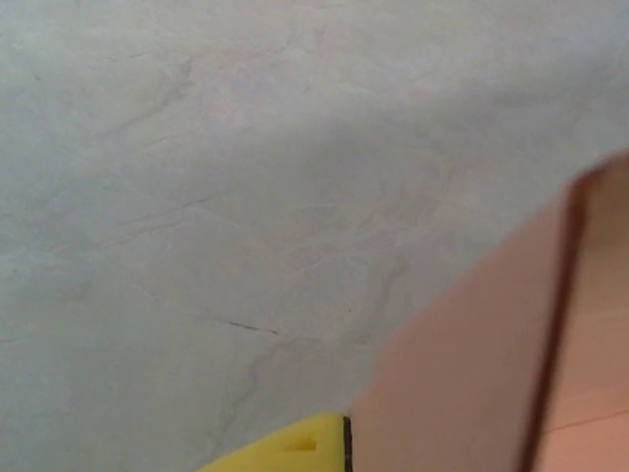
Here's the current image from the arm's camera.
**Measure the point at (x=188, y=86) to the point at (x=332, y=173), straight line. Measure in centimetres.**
8.1

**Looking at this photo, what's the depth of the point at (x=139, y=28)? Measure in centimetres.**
29.2

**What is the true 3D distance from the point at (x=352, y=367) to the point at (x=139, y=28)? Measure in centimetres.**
19.9

